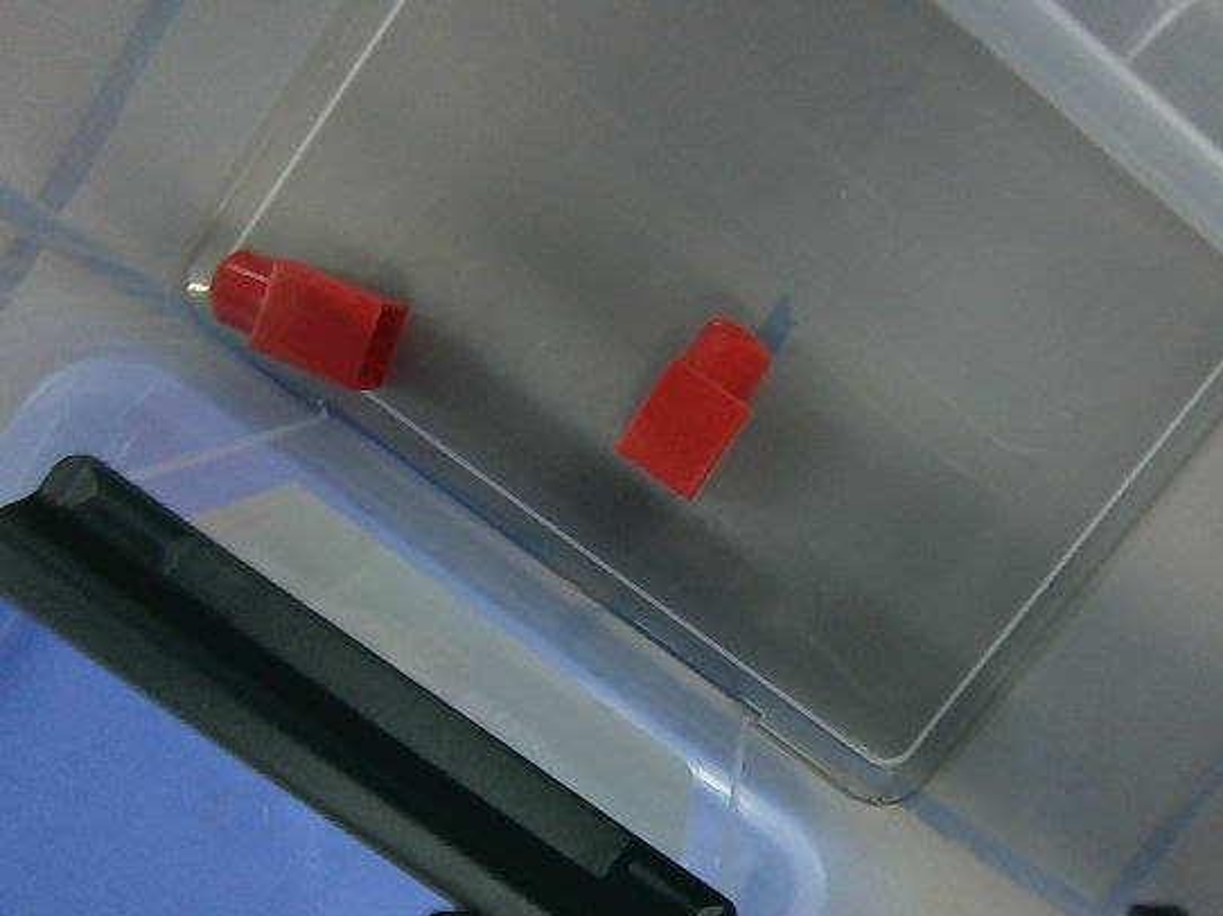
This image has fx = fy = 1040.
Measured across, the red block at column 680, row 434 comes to 3.1 cm.
